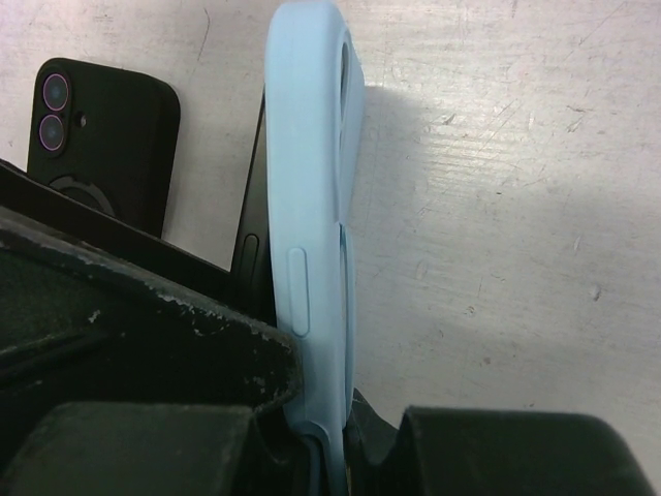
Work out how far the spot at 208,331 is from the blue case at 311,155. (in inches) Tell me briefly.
Around 1.3 inches, point to point.
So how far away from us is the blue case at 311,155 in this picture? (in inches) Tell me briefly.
It's roughly 2.6 inches from the lens.
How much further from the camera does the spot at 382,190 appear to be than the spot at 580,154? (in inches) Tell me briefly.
I'd say 0.8 inches.
